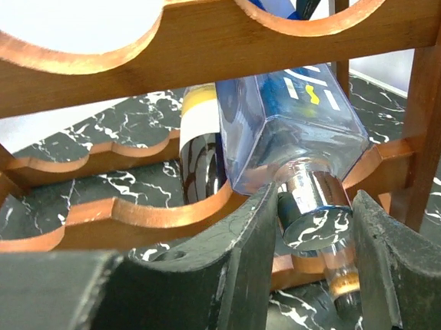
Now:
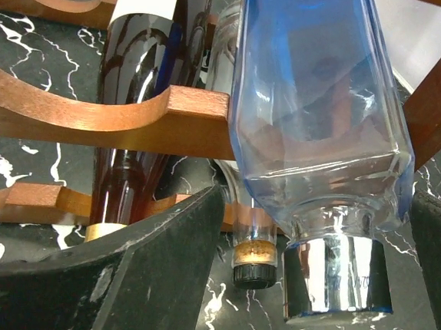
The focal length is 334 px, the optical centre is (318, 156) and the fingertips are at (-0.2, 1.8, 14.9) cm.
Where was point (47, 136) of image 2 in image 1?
[164, 237]
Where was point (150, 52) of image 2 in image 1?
[211, 162]
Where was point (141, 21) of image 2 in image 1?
[200, 142]
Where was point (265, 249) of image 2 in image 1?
[355, 279]
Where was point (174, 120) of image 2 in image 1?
[238, 197]
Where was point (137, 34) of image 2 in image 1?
[199, 152]
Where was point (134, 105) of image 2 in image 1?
[211, 197]
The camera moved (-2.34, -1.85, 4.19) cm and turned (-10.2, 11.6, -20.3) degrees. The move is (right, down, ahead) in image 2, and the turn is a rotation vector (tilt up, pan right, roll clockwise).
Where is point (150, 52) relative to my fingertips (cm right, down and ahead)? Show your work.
Same point in image 1: (211, 162)
Lens distortion: small
Without the rotation = (211, 162) rotated by (10.2, -11.6, 20.3) degrees = (144, 46)
Disparity in x = 144 - 150 = -6 px, too small to triangulate
Depth by eye ≈ 24.8 cm
Right of the camera ≈ -12.7 cm
Down from the camera ≈ -7.8 cm
From the fingertips = (right, down, depth) - fingertips = (-12.7, -7.8, 24.8) - (-0.2, 1.8, 14.9) = (-12.5, -9.6, 9.9) cm
If I closed now, would that point be between the fingertips? no
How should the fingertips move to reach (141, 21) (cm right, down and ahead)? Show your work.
Same point in image 1: (200, 142)
Lens distortion: small
Without the rotation = (200, 142) rotated by (10.2, -11.6, 20.3) degrees = (138, 19)
Disparity in x = 138 - 141 = -3 px, too small to triangulate
Depth by eye ≈ 25.1 cm
Right of the camera ≈ -13.5 cm
Down from the camera ≈ -10.3 cm
From the fingertips = (right, down, depth) - fingertips = (-13.5, -10.3, 25.1) - (-0.2, 1.8, 14.9) = (-13.3, -12.1, 10.2) cm
If I closed now, would that point be between the fingertips? no
